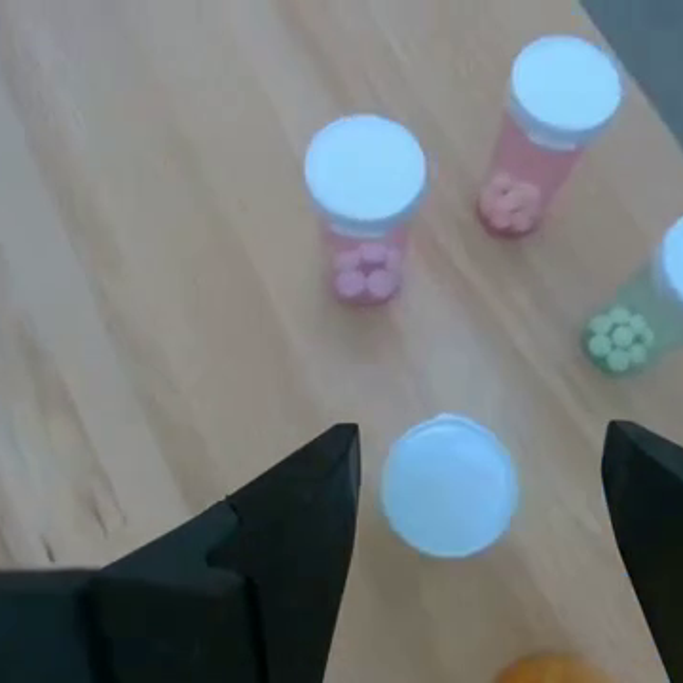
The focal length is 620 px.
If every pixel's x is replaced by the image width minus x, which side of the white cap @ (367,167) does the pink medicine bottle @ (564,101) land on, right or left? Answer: left
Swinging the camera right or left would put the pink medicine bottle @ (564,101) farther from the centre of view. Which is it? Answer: left
